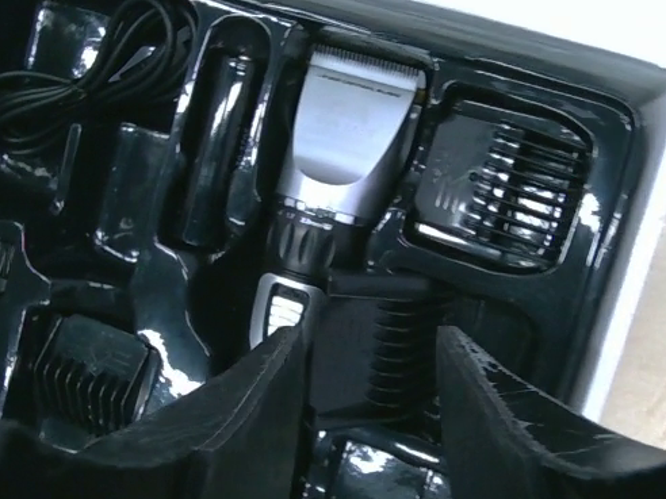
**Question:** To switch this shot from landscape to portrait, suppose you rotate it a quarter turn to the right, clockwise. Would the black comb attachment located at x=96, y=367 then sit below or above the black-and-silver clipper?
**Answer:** above

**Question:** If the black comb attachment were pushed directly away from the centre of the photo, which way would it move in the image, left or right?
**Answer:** left

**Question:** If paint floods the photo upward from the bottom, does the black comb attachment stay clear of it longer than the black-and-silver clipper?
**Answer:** no

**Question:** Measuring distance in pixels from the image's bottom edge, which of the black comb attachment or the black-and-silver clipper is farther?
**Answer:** the black-and-silver clipper

